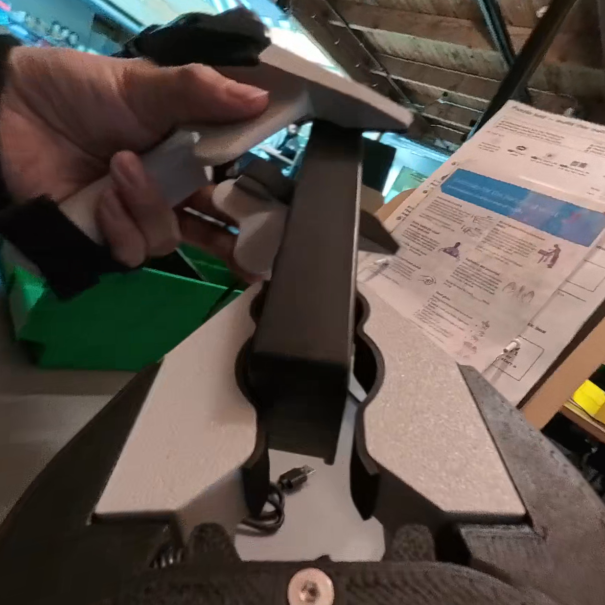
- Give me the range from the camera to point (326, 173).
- roughly 134 millimeters
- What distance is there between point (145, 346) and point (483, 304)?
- roughly 366 millimeters
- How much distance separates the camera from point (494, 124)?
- roughly 623 millimeters
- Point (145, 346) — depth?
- roughly 336 millimeters
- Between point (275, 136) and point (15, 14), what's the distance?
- roughly 3467 millimeters
